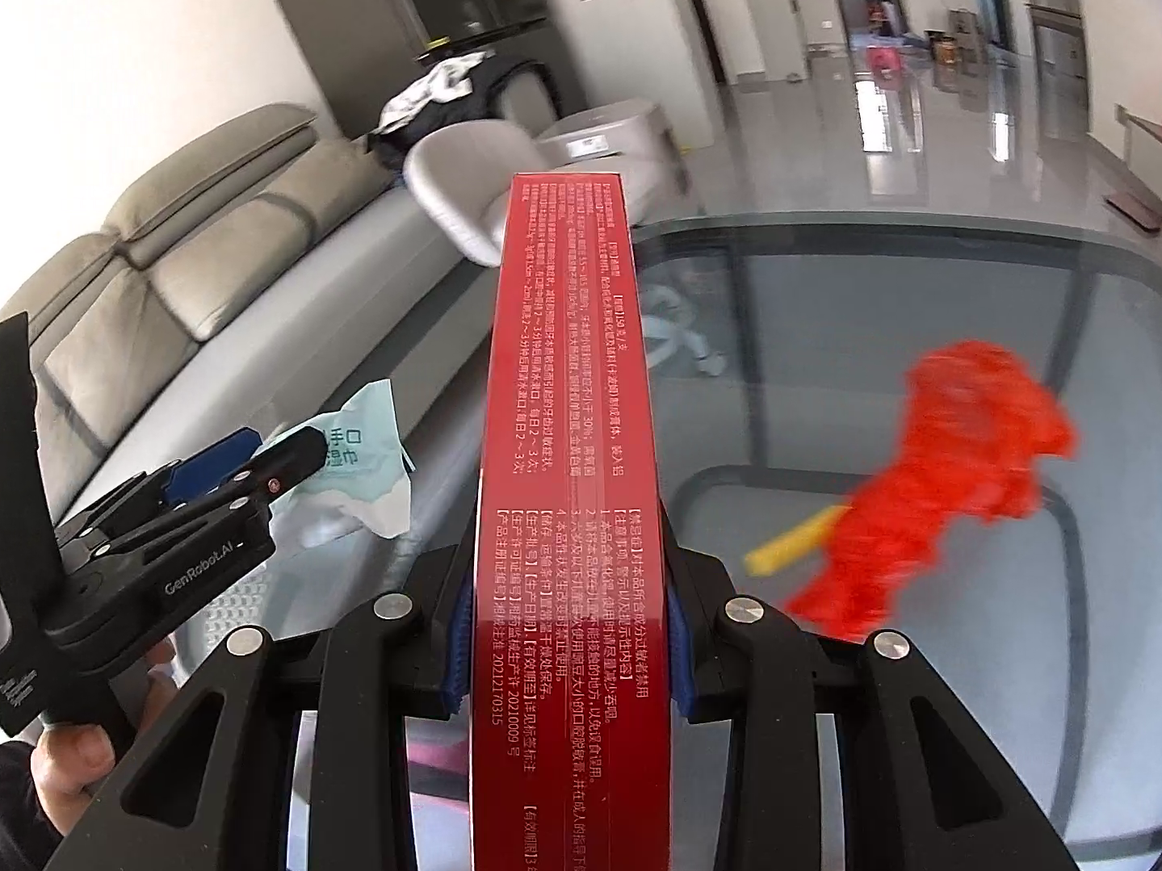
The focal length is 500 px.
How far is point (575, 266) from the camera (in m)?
0.128
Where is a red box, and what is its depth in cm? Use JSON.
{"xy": [571, 718], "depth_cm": 7.5}
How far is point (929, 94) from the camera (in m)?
2.226
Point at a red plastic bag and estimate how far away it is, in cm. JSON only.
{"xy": [979, 420], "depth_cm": 14.1}
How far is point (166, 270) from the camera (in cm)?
92.2
